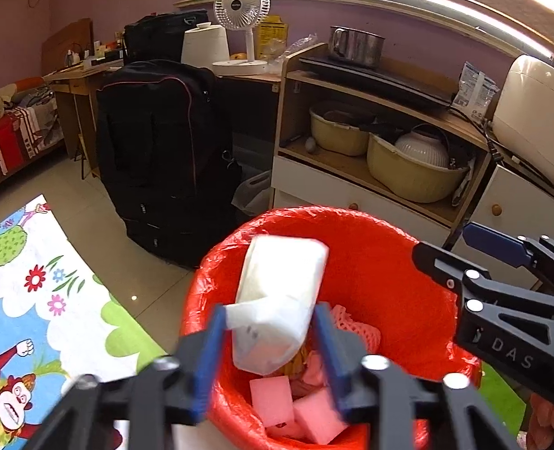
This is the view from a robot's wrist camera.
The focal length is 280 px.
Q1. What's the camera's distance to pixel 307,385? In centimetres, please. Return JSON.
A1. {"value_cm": 34.8}

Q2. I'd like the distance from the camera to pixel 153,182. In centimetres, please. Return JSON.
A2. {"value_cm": 78.7}

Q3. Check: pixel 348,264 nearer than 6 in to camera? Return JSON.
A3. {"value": false}

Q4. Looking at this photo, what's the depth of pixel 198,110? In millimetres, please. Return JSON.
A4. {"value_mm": 673}

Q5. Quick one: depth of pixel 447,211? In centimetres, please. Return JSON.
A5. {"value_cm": 56.8}

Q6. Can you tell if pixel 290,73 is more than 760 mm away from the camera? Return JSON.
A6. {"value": false}

